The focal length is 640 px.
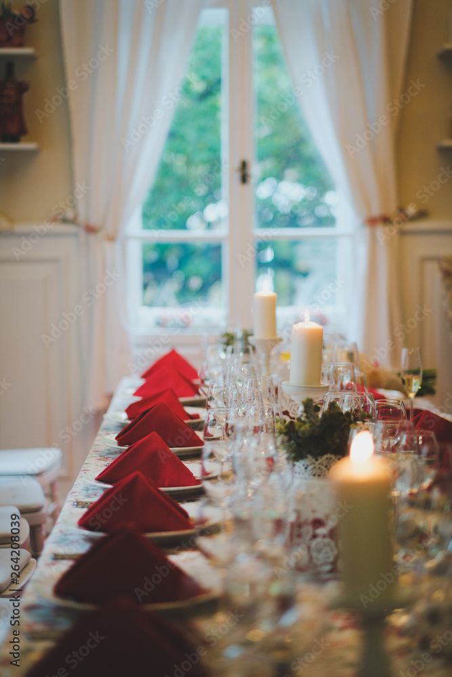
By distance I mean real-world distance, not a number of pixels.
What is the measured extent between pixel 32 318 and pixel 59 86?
1.22 metres

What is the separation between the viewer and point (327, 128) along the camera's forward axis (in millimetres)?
3375

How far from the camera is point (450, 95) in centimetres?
342

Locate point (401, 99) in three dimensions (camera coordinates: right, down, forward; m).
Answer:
(0.93, -1.27, 3.39)

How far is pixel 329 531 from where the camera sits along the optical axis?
29.4 inches

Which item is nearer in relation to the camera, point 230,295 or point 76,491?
point 76,491

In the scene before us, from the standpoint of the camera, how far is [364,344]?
3.34 meters

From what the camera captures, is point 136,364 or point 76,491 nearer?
point 76,491

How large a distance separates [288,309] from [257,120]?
1068mm

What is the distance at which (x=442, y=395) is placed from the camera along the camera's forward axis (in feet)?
11.3

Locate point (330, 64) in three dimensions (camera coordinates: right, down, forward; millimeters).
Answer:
(536, -1409, 3275)

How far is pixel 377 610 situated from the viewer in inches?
25.5

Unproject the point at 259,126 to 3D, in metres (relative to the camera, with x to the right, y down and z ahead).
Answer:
(0.19, -1.18, 3.55)

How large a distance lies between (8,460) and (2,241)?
1393mm

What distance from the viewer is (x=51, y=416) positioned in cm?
339

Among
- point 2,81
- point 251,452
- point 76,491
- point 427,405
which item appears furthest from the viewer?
point 2,81

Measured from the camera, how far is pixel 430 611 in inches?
25.4

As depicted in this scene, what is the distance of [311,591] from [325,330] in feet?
8.98

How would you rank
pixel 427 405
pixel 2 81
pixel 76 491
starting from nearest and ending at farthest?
pixel 76 491 < pixel 427 405 < pixel 2 81

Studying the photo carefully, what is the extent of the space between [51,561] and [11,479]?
1.48m

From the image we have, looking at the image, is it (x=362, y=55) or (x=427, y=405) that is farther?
(x=362, y=55)

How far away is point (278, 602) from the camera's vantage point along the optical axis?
665mm

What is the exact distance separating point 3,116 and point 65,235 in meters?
0.66
